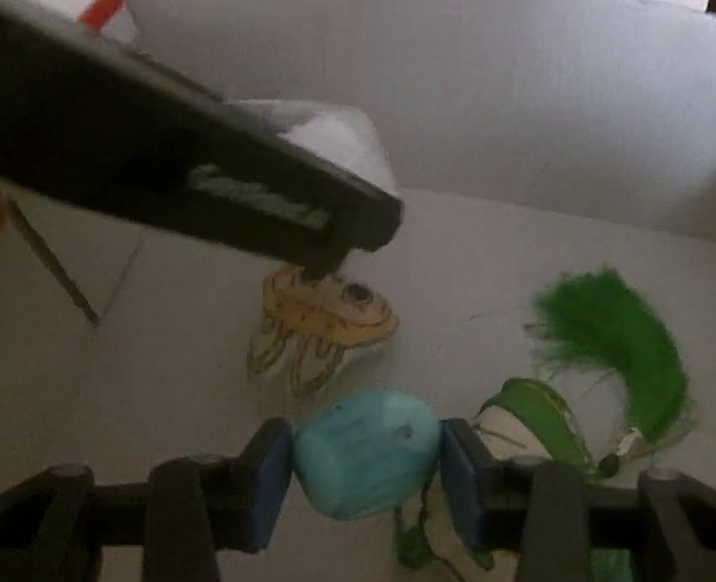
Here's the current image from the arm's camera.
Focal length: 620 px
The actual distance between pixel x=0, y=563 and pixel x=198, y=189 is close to 0.059 m.
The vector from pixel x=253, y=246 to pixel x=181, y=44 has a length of 0.184 m.
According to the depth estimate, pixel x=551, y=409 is 0.183 m from the camera.
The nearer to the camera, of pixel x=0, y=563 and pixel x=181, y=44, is pixel x=0, y=563.
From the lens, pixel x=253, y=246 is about 0.105 m away.
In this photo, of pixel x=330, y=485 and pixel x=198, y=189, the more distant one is pixel x=330, y=485.
